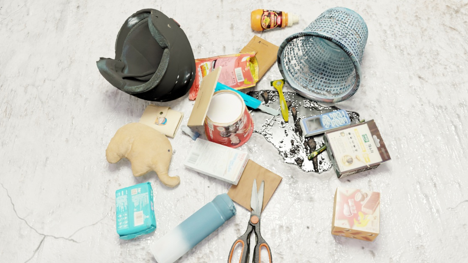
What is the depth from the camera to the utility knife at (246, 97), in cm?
107.2
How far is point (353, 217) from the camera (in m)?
0.837
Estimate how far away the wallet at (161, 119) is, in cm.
110.4
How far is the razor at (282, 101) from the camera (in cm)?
107.9
